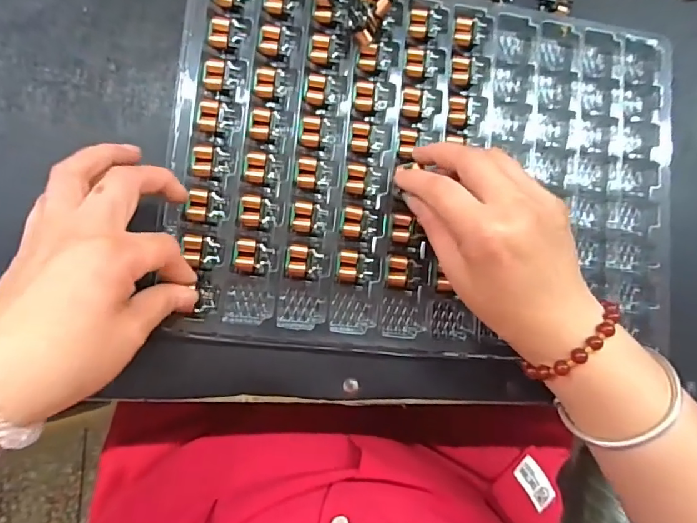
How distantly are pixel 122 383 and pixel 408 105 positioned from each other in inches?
9.80

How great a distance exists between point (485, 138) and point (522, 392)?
170mm

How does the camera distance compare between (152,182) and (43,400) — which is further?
(152,182)

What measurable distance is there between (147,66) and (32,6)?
7.8 centimetres

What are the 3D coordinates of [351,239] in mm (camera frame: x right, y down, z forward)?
(2, -15, 301)

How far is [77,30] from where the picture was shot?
0.288 metres

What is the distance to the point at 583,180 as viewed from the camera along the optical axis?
34.4 centimetres

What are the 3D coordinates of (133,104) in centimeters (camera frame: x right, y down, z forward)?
(-13.7, -10.0, 29.1)

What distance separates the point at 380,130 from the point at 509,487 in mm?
332

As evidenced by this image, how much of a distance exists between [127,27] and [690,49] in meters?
0.420

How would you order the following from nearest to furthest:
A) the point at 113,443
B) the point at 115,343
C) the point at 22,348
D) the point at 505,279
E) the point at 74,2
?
the point at 22,348, the point at 115,343, the point at 505,279, the point at 74,2, the point at 113,443

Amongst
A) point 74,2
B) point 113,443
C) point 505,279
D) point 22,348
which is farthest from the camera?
point 113,443

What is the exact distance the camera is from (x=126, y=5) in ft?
0.967

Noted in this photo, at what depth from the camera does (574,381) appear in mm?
278

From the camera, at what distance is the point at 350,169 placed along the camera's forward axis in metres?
0.303

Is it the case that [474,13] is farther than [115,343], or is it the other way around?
[474,13]

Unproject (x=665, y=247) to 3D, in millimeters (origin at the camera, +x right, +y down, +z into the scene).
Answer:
(219, -11, 332)

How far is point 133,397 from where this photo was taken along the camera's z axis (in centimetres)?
28.4

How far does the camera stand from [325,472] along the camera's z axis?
1.097ft

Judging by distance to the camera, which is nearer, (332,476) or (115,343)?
(115,343)

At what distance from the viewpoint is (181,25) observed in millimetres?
300

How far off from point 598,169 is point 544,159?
40mm

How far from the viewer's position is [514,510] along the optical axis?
1.415 feet
